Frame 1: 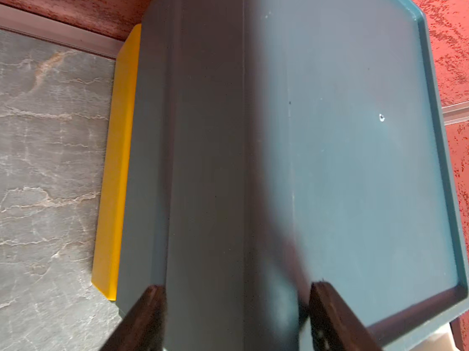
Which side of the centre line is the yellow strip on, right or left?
left
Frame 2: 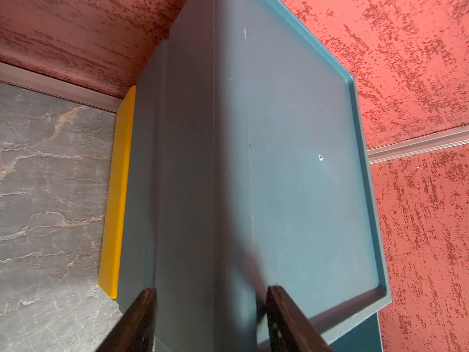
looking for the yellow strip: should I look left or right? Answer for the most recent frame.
left
